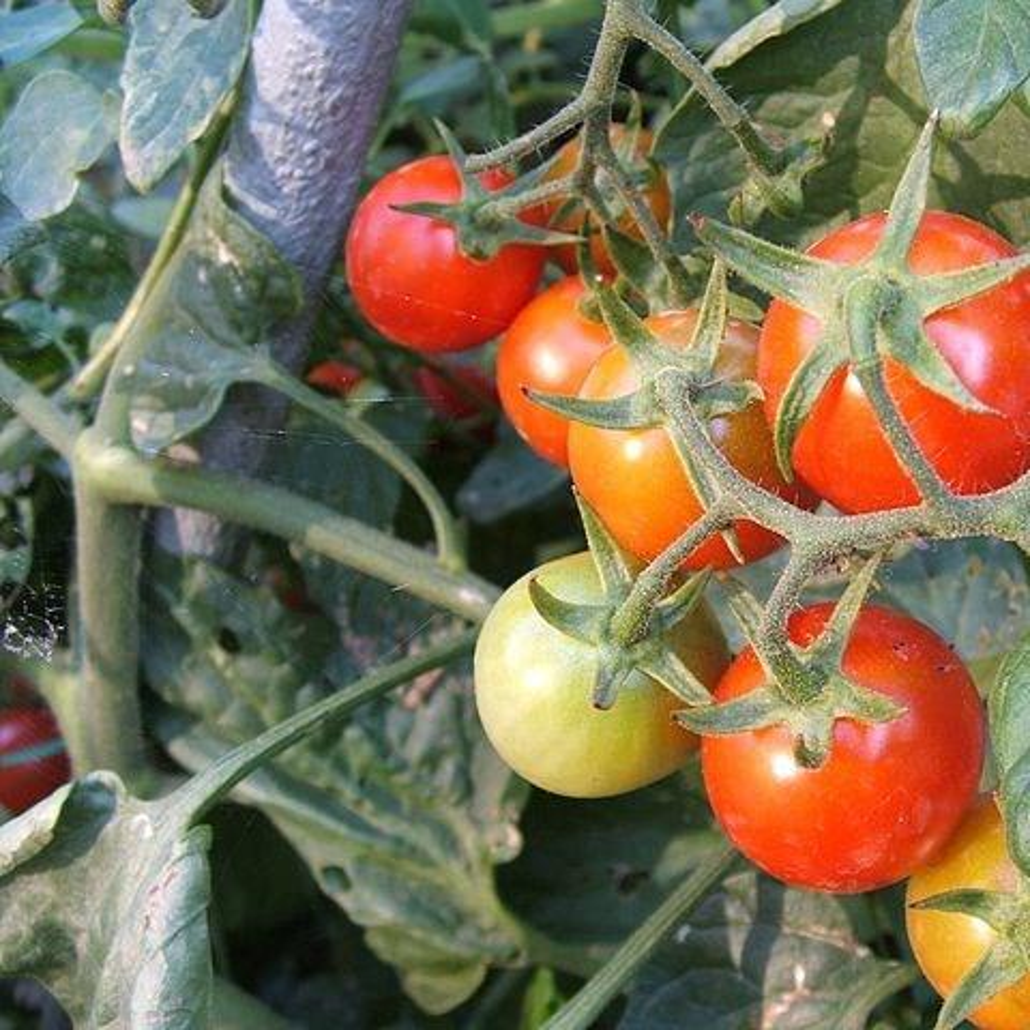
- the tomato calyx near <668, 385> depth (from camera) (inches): 10
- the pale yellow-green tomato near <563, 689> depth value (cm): 27
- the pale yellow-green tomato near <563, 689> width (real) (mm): 26
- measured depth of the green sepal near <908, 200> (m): 0.24
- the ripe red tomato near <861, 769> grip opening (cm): 3
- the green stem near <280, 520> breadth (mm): 5
